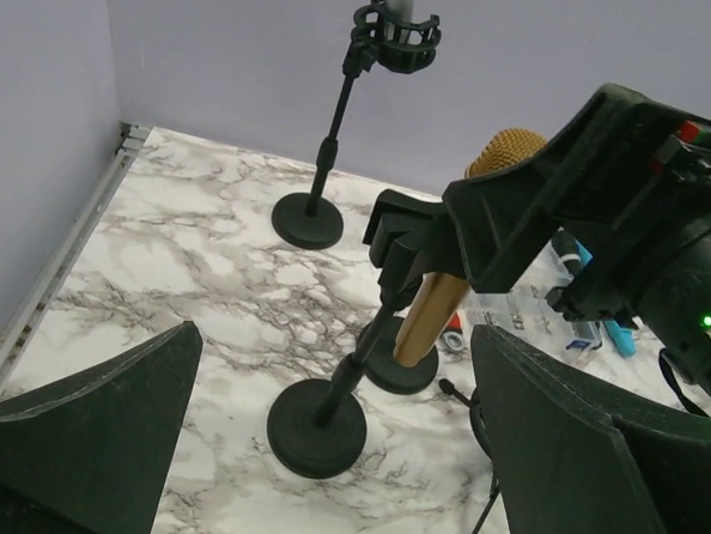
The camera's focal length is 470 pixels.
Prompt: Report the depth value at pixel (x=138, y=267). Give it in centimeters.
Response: 58.3 centimeters

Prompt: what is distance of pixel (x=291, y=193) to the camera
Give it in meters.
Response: 0.755 meters

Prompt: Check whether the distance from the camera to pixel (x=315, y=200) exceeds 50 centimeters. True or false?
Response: true

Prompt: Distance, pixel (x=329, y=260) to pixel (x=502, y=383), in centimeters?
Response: 57.2 centimeters

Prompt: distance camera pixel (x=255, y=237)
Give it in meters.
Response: 0.671 meters

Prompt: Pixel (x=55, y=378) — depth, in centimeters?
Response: 46.9 centimeters

